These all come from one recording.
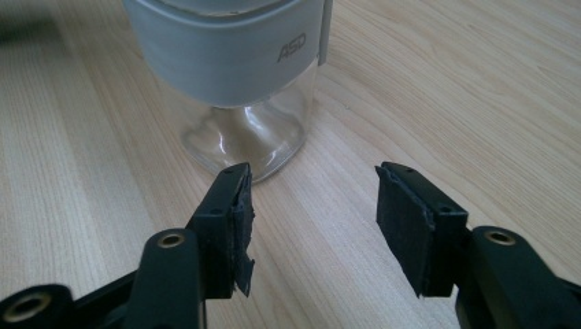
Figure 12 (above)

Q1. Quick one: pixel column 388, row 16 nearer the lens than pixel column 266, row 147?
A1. No.

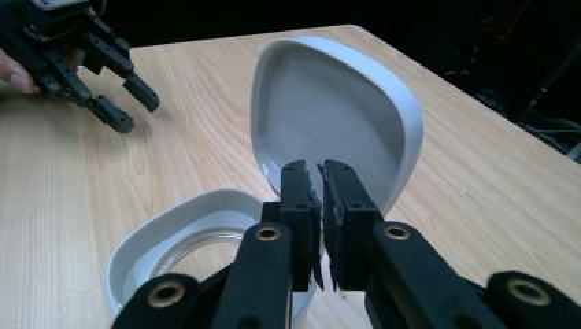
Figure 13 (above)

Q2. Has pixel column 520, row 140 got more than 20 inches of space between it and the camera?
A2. No.

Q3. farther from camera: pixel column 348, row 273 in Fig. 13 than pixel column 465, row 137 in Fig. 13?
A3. No.

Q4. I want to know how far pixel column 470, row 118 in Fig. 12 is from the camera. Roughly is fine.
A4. ~9 inches.

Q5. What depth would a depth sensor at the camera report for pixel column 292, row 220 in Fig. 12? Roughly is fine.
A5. ~7 inches.

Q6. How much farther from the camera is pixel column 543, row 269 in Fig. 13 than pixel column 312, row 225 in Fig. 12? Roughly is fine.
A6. 3 inches.

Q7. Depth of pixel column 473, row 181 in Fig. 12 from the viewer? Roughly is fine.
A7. ~8 inches.

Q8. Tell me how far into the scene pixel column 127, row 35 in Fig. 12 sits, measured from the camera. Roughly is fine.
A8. ~10 inches.

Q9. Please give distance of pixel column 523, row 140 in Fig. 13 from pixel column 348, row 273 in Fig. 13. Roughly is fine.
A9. ~17 inches.

